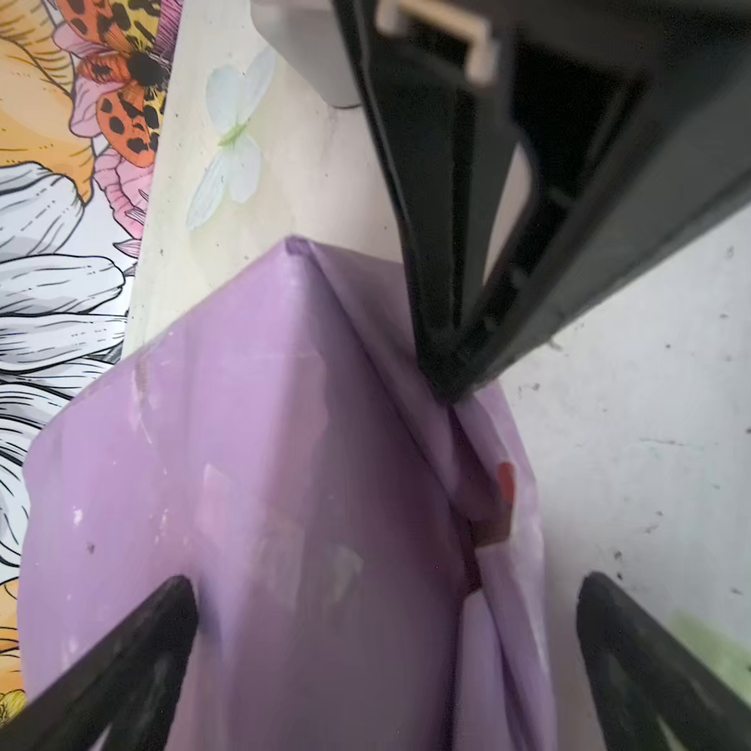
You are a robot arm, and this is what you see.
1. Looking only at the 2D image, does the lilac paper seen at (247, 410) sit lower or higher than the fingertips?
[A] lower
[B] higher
B
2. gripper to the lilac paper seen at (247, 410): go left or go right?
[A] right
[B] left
B
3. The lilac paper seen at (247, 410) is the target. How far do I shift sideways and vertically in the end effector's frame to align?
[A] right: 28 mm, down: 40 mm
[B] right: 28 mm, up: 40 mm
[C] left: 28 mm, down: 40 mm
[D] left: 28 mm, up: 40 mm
D
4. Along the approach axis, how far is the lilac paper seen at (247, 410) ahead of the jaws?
13 mm
